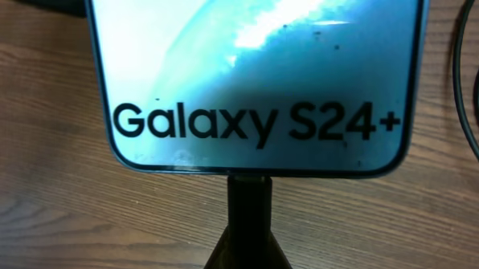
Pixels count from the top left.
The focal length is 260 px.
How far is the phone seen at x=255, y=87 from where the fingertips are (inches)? 2.3
